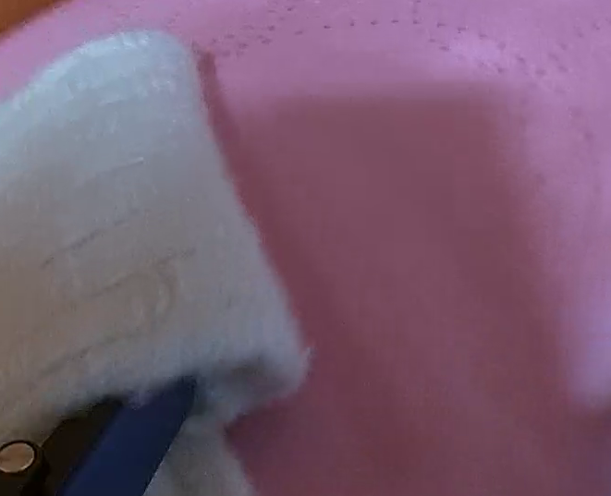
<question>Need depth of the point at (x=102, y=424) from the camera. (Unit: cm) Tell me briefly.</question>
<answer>The camera is 9.1 cm from the point at (x=102, y=424).</answer>
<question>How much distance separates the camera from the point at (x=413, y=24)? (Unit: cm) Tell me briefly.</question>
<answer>Roughly 22.3 cm.</answer>
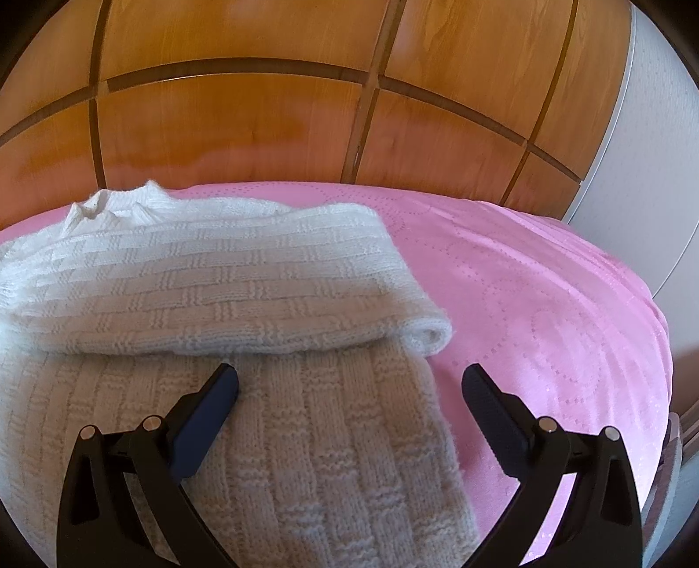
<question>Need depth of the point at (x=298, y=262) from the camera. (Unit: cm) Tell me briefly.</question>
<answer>The camera is 18.0 cm from the point at (x=298, y=262).</answer>
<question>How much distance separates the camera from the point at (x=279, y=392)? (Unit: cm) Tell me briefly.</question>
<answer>Roughly 11.2 cm.</answer>
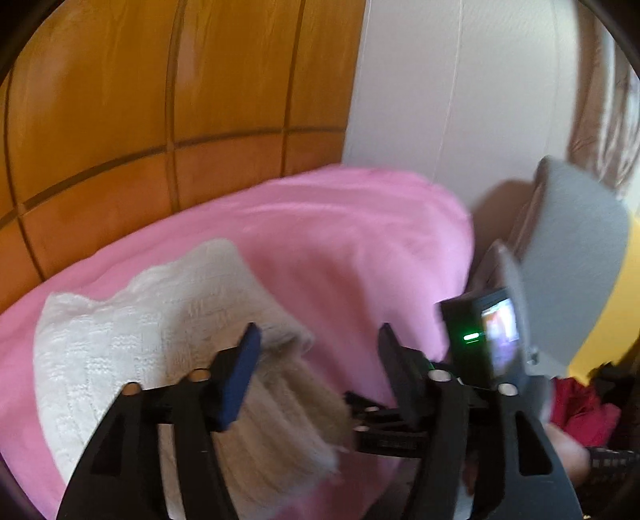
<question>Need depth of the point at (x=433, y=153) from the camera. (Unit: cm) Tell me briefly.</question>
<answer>The camera is 79.2 cm from the point at (x=433, y=153).</answer>
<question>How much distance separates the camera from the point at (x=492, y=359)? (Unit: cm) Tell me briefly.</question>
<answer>Roughly 9.8 cm.</answer>
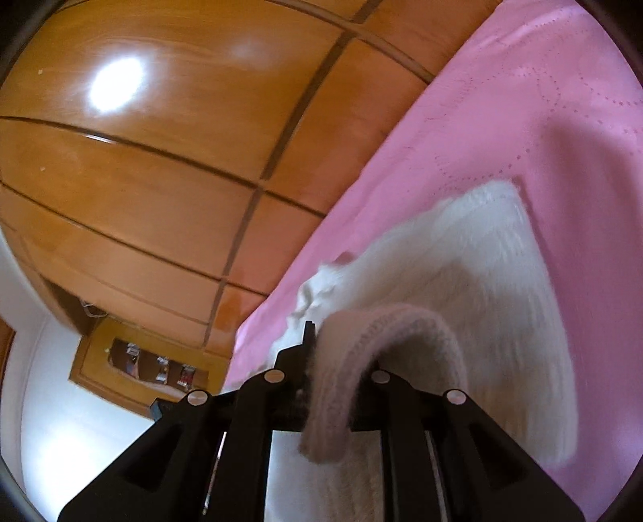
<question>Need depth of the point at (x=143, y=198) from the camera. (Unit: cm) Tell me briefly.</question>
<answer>The camera is 50.8 cm from the point at (x=143, y=198).</answer>
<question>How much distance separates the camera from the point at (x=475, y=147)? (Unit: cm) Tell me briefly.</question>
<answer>Roughly 17.1 cm.</answer>
